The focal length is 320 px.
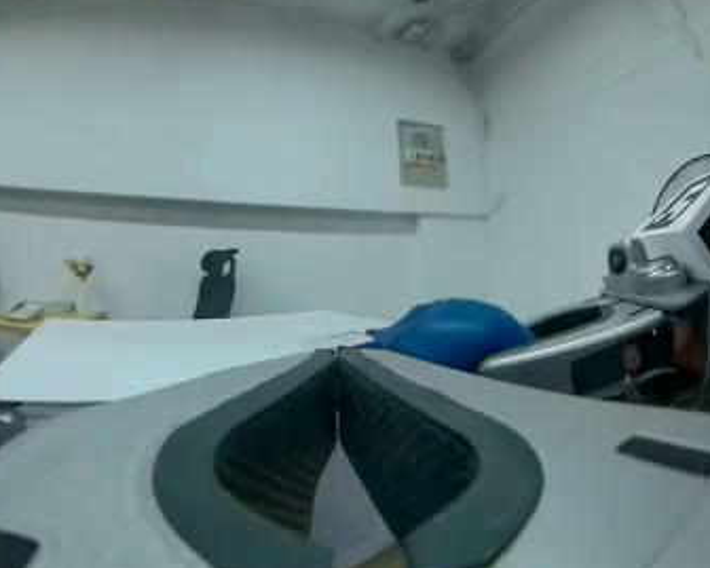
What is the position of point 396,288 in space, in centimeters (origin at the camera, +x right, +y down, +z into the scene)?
(30.6, 3.6, 243.0)

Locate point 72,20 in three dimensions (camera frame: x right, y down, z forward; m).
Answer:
(-2.082, -1.783, 1.272)

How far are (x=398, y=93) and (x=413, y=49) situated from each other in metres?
0.553

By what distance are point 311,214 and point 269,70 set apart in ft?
3.636

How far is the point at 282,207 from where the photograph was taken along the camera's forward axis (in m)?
2.036

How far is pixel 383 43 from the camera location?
2.208 meters

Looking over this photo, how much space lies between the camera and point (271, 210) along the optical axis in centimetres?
204.9

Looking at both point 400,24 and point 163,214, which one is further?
point 400,24

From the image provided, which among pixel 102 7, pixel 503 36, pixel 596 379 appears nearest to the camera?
pixel 596 379

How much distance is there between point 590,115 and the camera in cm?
167.2

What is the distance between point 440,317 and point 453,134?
2.757 metres

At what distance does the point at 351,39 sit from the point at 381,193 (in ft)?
4.401

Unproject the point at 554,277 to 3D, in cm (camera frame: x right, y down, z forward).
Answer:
(138.4, 1.4, 210.7)

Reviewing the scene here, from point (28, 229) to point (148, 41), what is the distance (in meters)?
1.561

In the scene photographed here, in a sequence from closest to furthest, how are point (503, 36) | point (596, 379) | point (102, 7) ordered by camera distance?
point (596, 379) < point (102, 7) < point (503, 36)

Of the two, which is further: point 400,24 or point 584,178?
point 400,24

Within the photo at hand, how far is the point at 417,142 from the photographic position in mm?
2365

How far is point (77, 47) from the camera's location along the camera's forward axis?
1.337 meters

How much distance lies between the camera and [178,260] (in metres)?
1.868

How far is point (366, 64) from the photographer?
2160mm

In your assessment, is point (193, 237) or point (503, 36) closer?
point (193, 237)

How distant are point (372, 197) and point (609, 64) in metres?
1.870

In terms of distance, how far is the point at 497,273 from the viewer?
2.602m
